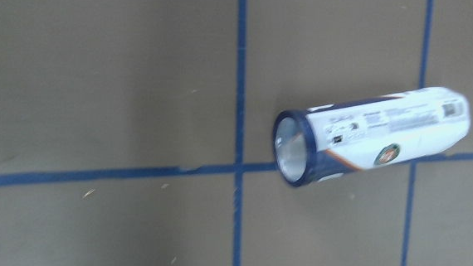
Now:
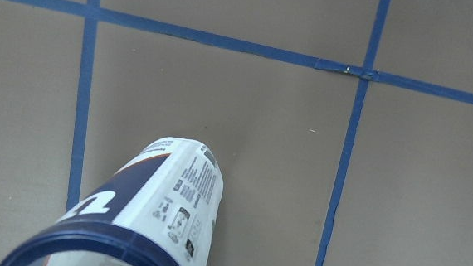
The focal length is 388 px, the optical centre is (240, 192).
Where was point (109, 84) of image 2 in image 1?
out of view
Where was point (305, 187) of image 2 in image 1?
[400, 57]
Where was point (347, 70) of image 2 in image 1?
out of view
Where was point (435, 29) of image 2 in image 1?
out of view
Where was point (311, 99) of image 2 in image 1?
out of view
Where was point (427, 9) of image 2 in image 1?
out of view
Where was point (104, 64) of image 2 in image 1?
out of view
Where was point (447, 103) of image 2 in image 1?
out of view
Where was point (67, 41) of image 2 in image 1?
out of view
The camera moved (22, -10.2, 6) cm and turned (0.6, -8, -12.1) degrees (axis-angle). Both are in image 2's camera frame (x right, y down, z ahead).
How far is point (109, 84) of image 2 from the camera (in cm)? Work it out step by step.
In image 1: out of view, so can't triangulate
Estimated depth ≈ 32.1 cm
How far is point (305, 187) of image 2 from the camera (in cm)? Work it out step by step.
In image 1: (400, 57)
Lens distortion: small
Corrected for the turn = (400, 57) rotated by (-0.6, 8, 12.1) degrees = (494, 96)
Shift in x = 494 - 305 = 189 px
Pixels from centre = 494 - 240 = 254 px
Depth = (focal length × move right - pixels from centre × move ahead) / shift = (388 × 22 - 254 × 6) / 189 = (8536 - 1524) / 189 = 7012 / 189 = 37.1 cm
